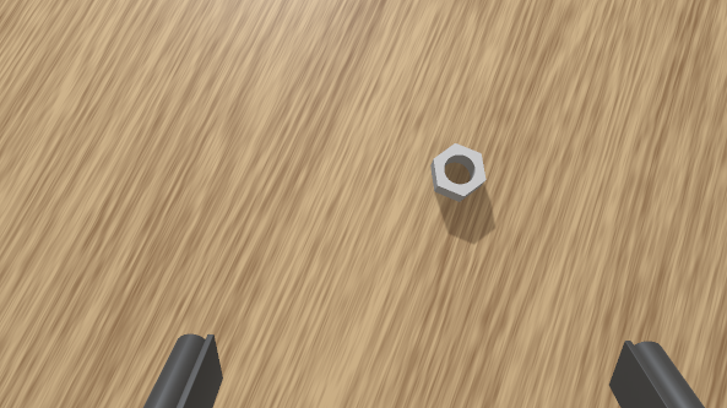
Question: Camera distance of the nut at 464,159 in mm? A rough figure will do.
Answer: The nut at 464,159 is at a depth of 159 mm.

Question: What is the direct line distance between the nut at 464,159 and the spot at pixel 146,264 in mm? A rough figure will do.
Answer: The distance from the nut at 464,159 to the spot at pixel 146,264 is 113 mm.

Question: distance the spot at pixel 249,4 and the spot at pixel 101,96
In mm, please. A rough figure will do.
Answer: The real-world distance between the spot at pixel 249,4 and the spot at pixel 101,96 is approximately 65 mm.

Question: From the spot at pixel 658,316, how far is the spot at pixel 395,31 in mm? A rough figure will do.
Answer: distance from the spot at pixel 658,316 to the spot at pixel 395,31 is roughly 133 mm

